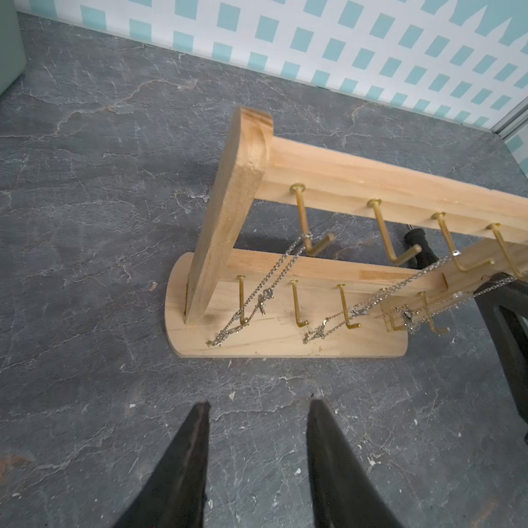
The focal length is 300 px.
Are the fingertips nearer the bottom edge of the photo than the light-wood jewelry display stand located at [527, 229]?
yes
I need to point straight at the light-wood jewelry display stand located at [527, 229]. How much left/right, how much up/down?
right by 16 cm and up by 2 cm
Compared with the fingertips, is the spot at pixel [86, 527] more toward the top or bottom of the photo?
bottom
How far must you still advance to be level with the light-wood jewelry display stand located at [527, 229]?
about 10 cm
